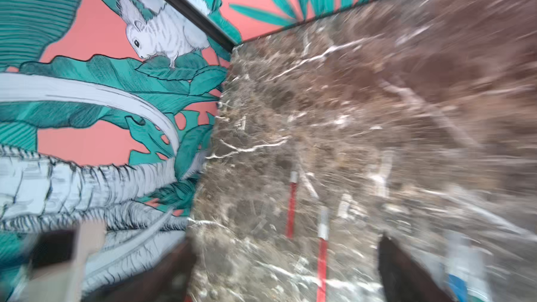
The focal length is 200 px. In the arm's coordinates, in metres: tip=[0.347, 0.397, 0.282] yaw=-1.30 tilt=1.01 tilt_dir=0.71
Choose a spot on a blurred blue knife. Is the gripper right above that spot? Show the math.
Blurred blue knife: at (457, 285)
Going straight down, the gripper lands at: (384, 233)
Gap right in the image ~ 0.072 m
Gap up in the image ~ -0.050 m
Image right, in the arm's axes = (cos(yaw), sin(yaw)) = (cos(-1.30), sin(-1.30)) = (0.267, -0.964)
Image up, in the arm's axes = (-sin(yaw), cos(yaw)) = (0.964, 0.267)
Move = gap right * image right + gap up * image up = 0.072 * (0.267, -0.964) + (-0.050) * (0.964, 0.267) = (-0.029, -0.083) m
New position = tip + move = (0.347, 0.397) + (-0.029, -0.083) = (0.318, 0.314) m
Length of the move = sqrt((-0.029)**2 + (-0.083)**2) = 0.088 m
Lined up (within 0.02 m)? 0.088 >= 0.02, so no
